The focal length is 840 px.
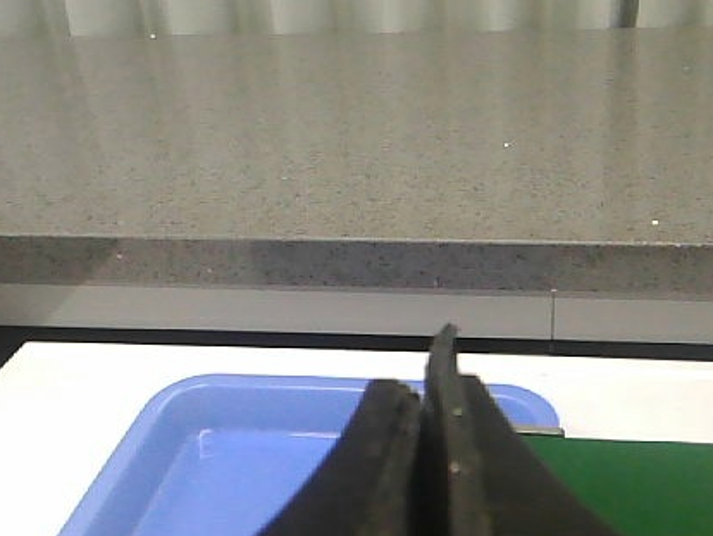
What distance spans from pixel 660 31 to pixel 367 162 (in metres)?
0.53

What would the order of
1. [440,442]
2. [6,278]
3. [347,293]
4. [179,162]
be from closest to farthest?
[440,442] < [347,293] < [6,278] < [179,162]

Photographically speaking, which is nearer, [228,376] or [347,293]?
[228,376]

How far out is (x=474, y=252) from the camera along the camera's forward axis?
0.59 metres

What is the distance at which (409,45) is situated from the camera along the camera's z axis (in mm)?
1065

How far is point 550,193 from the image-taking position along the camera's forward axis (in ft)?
2.11

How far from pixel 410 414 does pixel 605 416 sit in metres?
0.48

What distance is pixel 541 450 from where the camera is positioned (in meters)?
0.43

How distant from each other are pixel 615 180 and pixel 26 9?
924 millimetres

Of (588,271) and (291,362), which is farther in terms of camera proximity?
(291,362)

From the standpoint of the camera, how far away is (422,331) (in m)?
0.64

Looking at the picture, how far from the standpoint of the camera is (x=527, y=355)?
626 millimetres

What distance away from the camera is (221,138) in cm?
80.2

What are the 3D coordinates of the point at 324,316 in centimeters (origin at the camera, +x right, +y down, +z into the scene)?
(-2.4, 3.6, 64.6)

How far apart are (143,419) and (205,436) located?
45 mm

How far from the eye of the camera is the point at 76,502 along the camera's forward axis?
20.64 inches

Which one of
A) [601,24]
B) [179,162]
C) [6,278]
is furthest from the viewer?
[601,24]

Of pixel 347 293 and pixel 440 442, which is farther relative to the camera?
pixel 347 293

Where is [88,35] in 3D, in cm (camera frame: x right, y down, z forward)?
(-36.6, -32.0, 118.6)

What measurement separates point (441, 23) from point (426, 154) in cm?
43.9

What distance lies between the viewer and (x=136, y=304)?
66.7 cm

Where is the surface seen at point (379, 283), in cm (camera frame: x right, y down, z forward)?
(1.7, 1.1, 61.5)

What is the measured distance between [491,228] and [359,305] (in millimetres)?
117
